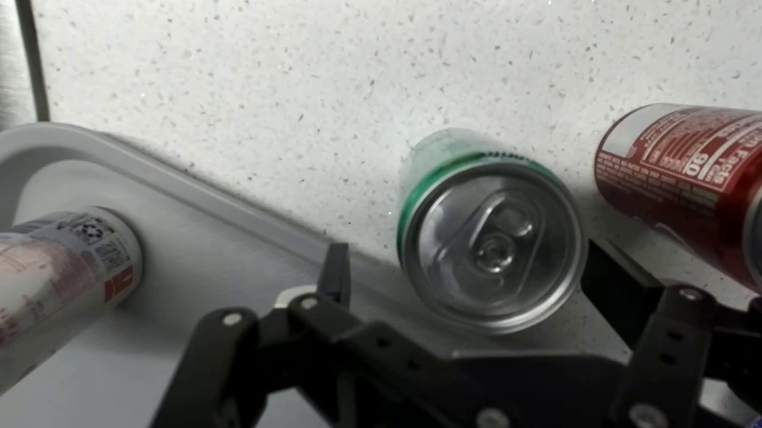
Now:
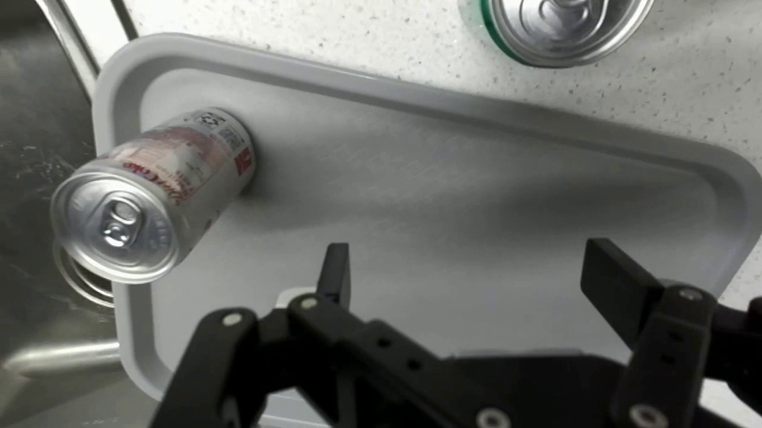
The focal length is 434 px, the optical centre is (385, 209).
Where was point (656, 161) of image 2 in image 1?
hidden
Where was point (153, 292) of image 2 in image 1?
out of view
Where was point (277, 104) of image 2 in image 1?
[183, 225]
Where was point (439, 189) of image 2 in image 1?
hidden
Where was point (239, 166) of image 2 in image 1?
[108, 290]
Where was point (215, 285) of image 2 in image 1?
[52, 400]
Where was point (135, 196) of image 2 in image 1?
out of view
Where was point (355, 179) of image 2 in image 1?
hidden
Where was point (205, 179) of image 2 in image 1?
[43, 316]
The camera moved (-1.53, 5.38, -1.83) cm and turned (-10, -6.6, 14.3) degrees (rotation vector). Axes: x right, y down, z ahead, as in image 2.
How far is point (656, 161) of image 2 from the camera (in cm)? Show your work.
In image 1: hidden, so can't triangulate
Depth ~ 26.7 cm
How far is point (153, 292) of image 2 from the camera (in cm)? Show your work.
In image 1: out of view, so can't triangulate
Depth ~ 33.3 cm
